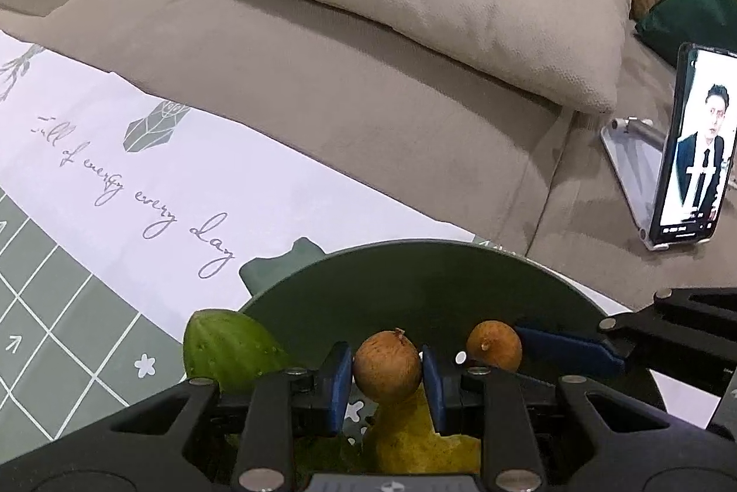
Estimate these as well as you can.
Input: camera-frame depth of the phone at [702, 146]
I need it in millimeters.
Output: 249 millimeters
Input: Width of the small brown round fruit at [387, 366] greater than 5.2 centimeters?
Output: no
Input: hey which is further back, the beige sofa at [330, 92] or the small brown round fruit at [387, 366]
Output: the beige sofa
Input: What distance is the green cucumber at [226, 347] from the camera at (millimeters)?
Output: 119 millimeters
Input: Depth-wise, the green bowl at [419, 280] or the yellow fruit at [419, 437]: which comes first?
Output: the yellow fruit
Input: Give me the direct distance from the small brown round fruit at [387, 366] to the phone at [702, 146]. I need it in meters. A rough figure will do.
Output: 0.27 meters
